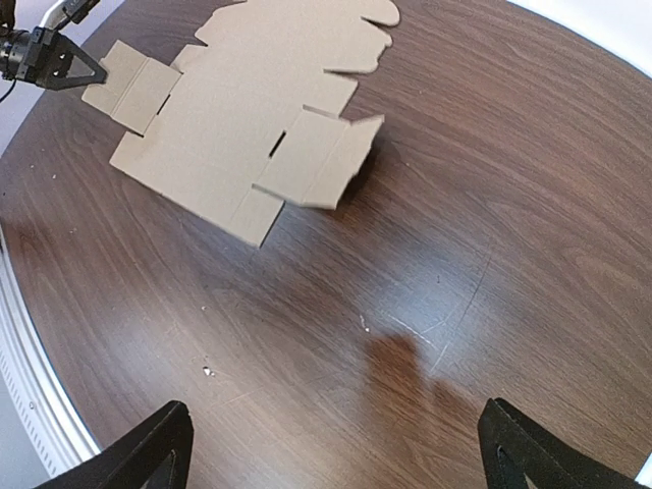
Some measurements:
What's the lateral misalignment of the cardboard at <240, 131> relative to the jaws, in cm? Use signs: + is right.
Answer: -9.4
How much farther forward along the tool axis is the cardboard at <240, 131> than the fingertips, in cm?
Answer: 28.4
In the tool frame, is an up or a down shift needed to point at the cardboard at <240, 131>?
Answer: up
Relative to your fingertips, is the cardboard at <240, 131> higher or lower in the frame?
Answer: higher
